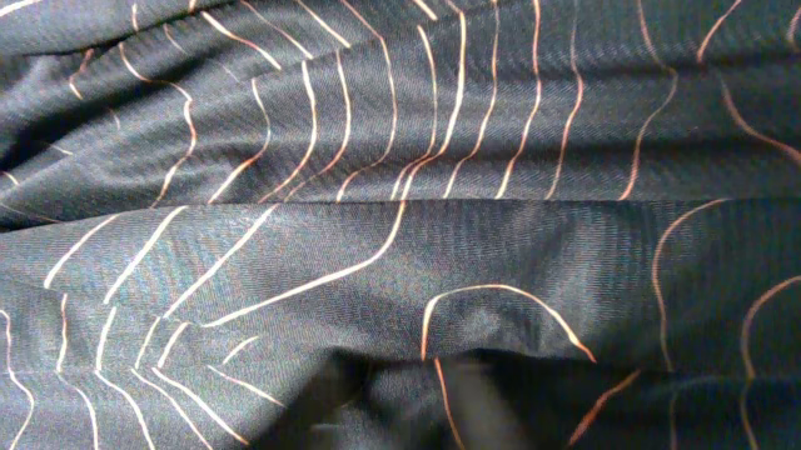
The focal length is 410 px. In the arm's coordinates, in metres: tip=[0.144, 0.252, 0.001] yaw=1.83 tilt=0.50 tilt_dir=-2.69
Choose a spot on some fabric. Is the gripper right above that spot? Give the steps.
Fabric: pixel (398, 224)
Going straight down, the gripper lands at: (399, 368)
Error right in the image ≈ 0.001 m
Error up in the image ≈ 0.033 m
Image right, in the arm's axes = (cos(yaw), sin(yaw)) = (cos(1.83), sin(1.83)) = (-0.256, 0.967)
Image up, in the arm's axes = (-sin(yaw), cos(yaw)) = (-0.967, -0.256)
Move = error right × image right + error up × image up = 0.001 × (-0.256, 0.967) + 0.033 × (-0.967, -0.256) = (-0.032, -0.007) m
New position = tip + move = (0.144, 0.252) + (-0.032, -0.007) = (0.112, 0.245) m
Length of the move = √((-0.032)² + (-0.007)²) = 0.033 m
Lined up (within 0.02 m)? 0.033 ≥ 0.02, so no
